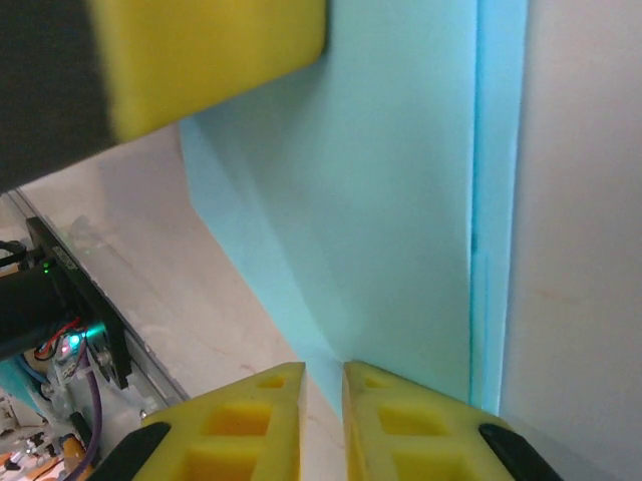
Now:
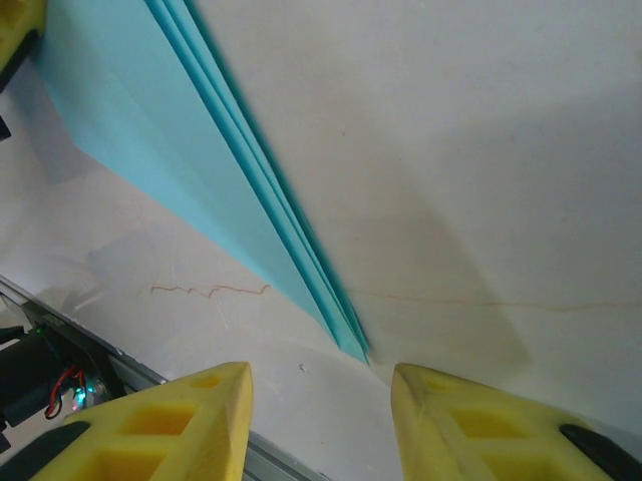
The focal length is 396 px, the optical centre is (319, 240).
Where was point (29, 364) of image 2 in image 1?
[32, 304]
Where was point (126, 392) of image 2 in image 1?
[132, 367]
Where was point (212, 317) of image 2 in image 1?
[329, 456]
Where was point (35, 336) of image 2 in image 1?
[42, 272]
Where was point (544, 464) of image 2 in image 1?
on the gripper
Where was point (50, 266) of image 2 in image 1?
[87, 223]
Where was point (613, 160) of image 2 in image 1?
out of view
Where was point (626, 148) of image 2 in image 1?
out of view
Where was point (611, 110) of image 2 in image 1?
out of view
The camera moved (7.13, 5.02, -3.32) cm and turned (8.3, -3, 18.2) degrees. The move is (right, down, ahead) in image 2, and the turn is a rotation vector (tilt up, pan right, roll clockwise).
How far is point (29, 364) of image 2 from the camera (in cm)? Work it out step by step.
In image 1: (32, 304)
Lens distortion: small
Without the rotation = (32, 304) rotated by (-8.3, 3, -18.2) degrees = (92, 447)
Shift in y = 447 - 364 = 83 px
Pixels from centre = 447 - 240 = 207 px
Depth = (focal length × move down - pixels from centre × move ahead) / shift = (396 × 5.02 - 207 × (-3.32)) / 83 = (1987.92 - (-687.24)) / 83 = 2675.16 / 83 = 32.2 cm
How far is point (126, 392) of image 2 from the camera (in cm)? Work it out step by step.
In image 1: (132, 367)
Lens distortion: small
Without the rotation = (132, 367) rotated by (-8.3, 3, -18.2) degrees = (205, 482)
Shift in y = 482 - 392 = 90 px
Pixels from centre = 482 - 240 = 242 px
Depth = (focal length × move down - pixels from centre × move ahead) / shift = (396 × 5.02 - 242 × (-3.32)) / 90 = (1987.92 - (-803.44)) / 90 = 2791.36 / 90 = 31.0 cm
